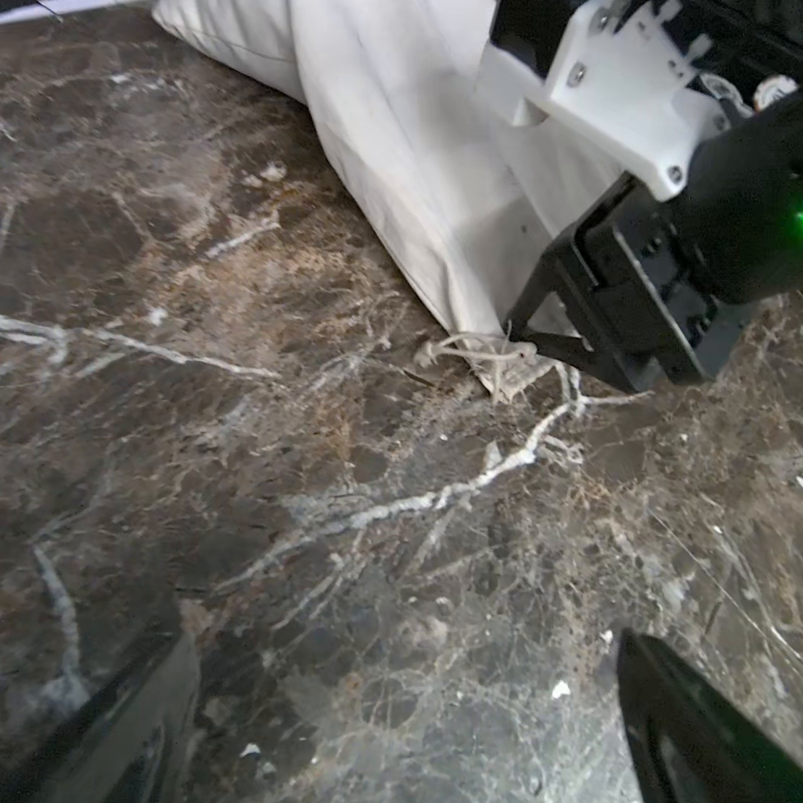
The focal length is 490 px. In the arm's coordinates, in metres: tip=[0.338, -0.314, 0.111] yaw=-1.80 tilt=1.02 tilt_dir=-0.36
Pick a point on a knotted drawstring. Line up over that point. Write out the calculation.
Knotted drawstring: pixel (472, 351)
Where the gripper would land: (351, 674)
Offset right in the picture ≈ 0.055 m
Offset up in the picture ≈ 0.135 m
Picture right, in the arm's axes = (cos(yaw), sin(yaw)) = (cos(-1.80), sin(-1.80)) = (-0.227, -0.974)
Picture up, in the arm's axes = (-sin(yaw), cos(yaw)) = (0.974, -0.227)
Move = offset right * picture right + offset up * picture up = 0.055 * (-0.227, -0.974) + 0.135 * (0.974, -0.227) = (0.119, -0.084) m
Goal = tip + move = (0.338, -0.314) + (0.119, -0.084) = (0.457, -0.398) m
Length of the move = sqrt(0.119^2 + (-0.084)^2) = 0.146 m
Lined up already (within 0.02 m)? 0.146 >= 0.02, so no
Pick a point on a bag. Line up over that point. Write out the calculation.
Bag: pixel (382, 72)
Where the gripper would land: (351, 674)
Offset right in the picture ≈ -0.002 m
Offset up in the picture ≈ 0.272 m
Picture right, in the arm's axes = (cos(yaw), sin(yaw)) = (cos(-1.80), sin(-1.80)) = (-0.227, -0.974)
Picture up, in the arm's axes = (-sin(yaw), cos(yaw)) = (0.974, -0.227)
Move = offset right * picture right + offset up * picture up = -0.002 * (-0.227, -0.974) + 0.272 * (0.974, -0.227) = (0.265, -0.060) m
Goal = tip + move = (0.338, -0.314) + (0.265, -0.060) = (0.603, -0.374) m
Length of the move = sqrt(0.265^2 + (-0.060)^2) = 0.272 m
Lined up already (within 0.02 m)? 0.272 >= 0.02, so no
